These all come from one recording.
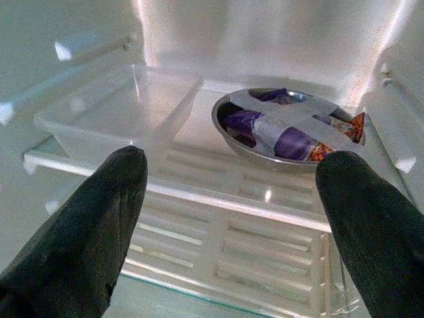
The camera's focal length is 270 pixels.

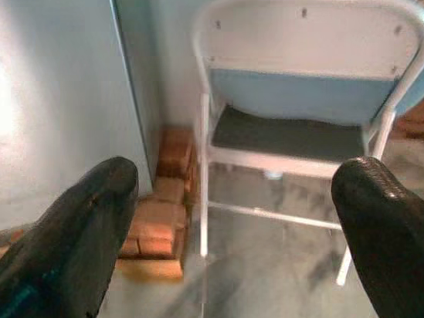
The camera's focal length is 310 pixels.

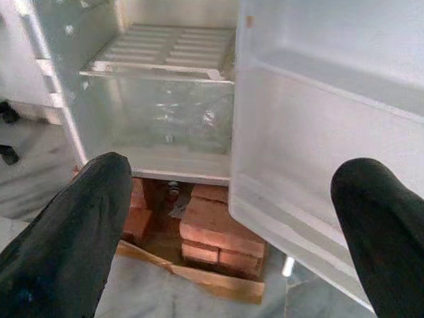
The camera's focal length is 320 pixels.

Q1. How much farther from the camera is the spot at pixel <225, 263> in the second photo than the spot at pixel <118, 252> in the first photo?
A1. 87.9 cm

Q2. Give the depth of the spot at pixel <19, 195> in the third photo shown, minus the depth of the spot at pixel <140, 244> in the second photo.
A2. 17.3 cm

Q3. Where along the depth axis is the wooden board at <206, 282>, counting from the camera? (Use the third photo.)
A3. 81.6 cm

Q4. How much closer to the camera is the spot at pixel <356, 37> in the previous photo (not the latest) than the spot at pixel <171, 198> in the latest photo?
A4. 52.0 cm

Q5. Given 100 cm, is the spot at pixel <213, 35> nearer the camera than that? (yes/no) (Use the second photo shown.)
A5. yes

